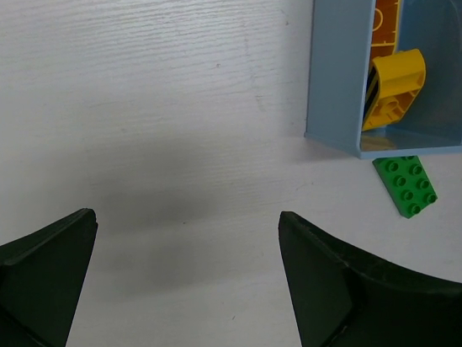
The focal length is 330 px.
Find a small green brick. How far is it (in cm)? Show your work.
Pixel: (402, 173)
Edge pixels: (388, 191), (424, 172)
Span in pixels = √((424 − 388)² + (191 − 172)²) = 41 px
Real span ≈ 3.2 cm
Depth = focal length × real span / span in pixels = 330 × 3.2 / 41 = 25.8 cm
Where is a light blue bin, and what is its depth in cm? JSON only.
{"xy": [436, 21], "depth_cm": 21.7}
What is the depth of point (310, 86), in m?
0.252
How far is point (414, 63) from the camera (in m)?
0.206
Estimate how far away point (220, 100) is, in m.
0.247
